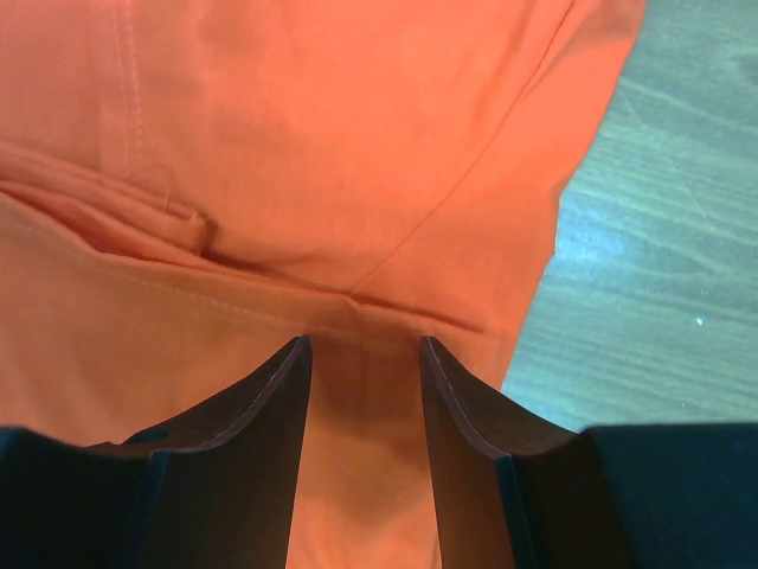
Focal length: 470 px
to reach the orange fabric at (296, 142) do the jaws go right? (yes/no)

no

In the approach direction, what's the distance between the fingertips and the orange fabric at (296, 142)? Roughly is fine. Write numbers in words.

sixty-five millimetres

